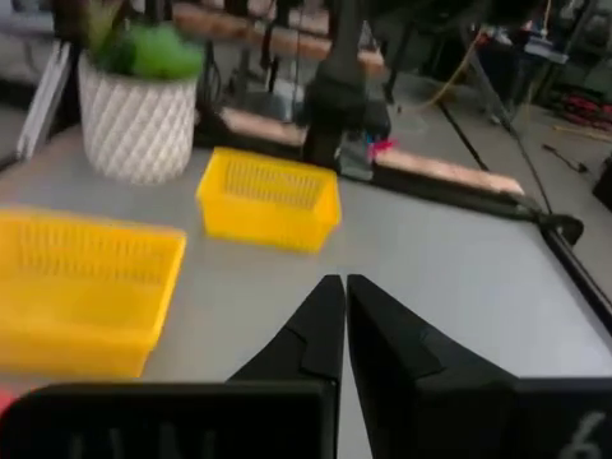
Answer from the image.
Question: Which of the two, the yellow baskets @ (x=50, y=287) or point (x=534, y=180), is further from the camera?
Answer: point (x=534, y=180)

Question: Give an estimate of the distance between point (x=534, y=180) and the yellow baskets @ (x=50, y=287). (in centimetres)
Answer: 337 cm

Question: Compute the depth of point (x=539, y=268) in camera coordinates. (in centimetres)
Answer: 55 cm

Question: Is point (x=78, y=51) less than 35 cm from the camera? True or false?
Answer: false

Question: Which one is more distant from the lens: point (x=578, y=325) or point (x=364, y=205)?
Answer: point (x=364, y=205)

